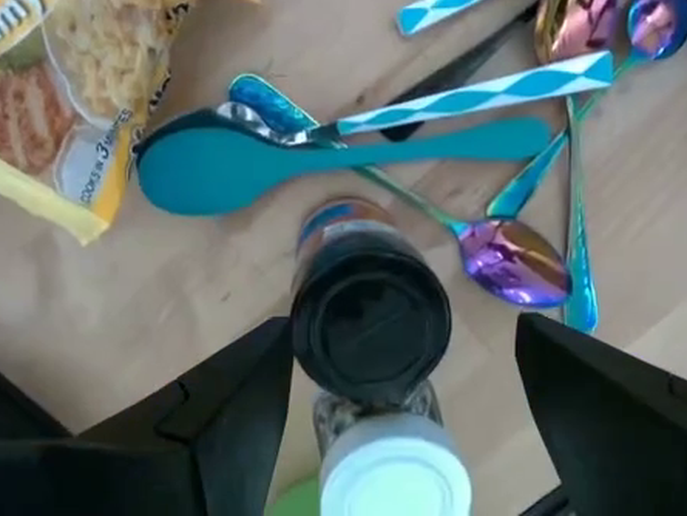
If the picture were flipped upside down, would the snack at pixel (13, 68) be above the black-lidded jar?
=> No
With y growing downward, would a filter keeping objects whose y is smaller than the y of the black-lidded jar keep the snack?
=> Yes
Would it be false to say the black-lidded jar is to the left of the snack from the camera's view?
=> Yes
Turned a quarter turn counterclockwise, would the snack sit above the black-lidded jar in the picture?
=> No
